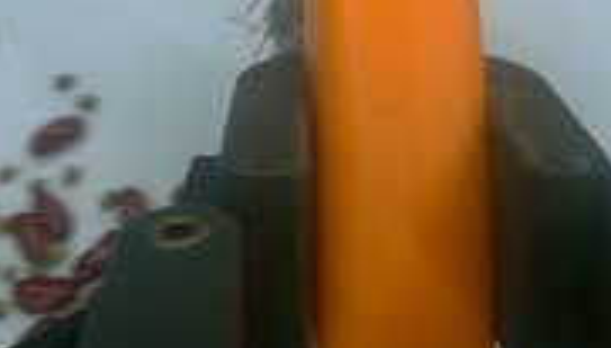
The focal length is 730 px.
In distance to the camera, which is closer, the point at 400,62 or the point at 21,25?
the point at 400,62

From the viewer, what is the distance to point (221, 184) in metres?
0.078

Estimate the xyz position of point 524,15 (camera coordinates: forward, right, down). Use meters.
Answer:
(0.241, 0.074, -0.054)

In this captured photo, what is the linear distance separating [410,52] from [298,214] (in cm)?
2.5

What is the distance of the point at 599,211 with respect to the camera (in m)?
0.076

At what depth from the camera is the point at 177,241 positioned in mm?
74

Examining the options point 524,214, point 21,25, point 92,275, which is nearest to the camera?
point 524,214

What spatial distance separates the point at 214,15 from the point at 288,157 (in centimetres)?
16.2

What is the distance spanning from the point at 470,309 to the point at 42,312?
0.434ft

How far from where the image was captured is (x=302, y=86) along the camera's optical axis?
0.319ft

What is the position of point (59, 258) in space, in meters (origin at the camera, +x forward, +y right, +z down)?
(0.193, -0.064, 0.022)

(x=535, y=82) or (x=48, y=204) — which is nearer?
(x=535, y=82)

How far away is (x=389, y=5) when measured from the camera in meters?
0.088

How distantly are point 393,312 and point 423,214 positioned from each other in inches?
0.47

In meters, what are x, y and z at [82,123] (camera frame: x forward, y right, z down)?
(0.212, -0.064, -0.015)

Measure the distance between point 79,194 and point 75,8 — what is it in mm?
65

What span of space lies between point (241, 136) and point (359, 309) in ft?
0.079

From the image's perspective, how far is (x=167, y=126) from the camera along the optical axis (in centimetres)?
21.3

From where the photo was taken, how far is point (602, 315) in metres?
0.077

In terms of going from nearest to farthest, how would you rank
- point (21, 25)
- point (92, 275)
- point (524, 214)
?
point (524, 214) → point (92, 275) → point (21, 25)

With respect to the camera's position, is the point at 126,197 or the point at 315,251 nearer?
the point at 315,251

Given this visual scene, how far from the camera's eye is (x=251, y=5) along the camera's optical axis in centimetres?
23.5

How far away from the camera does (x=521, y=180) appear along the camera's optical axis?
0.079 m
